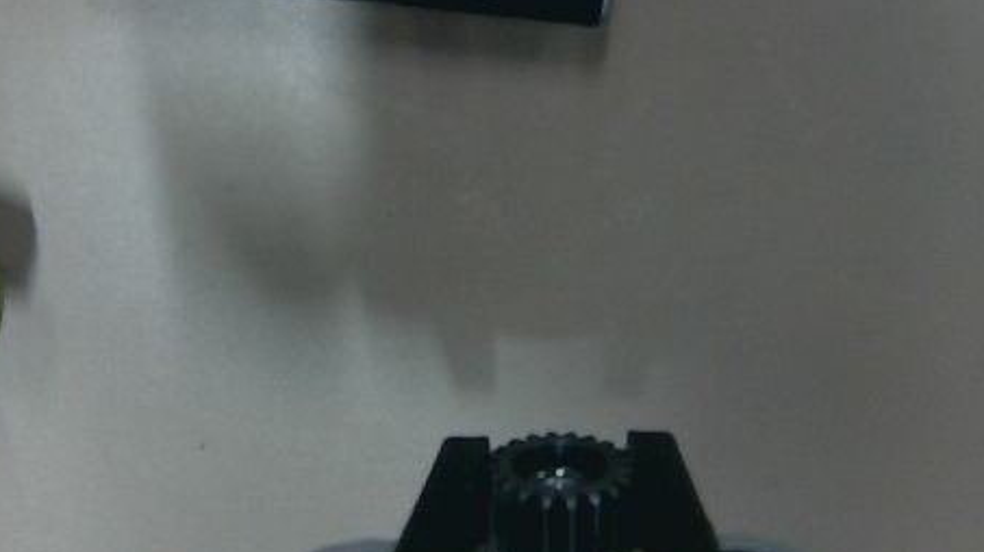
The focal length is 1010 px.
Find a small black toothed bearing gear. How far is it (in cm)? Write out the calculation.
Location: (559, 483)
Edge pixels: (494, 507), (626, 507)
Apparent size = 626 − 494 = 132 px
True size ≈ 1.7 cm
Distance from the camera = focal length × true size ÷ apparent size = 1010 × 1.7 ÷ 132 = 13.0 cm
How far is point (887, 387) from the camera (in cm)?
19.6
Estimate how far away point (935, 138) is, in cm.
18.6
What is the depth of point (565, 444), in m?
0.152
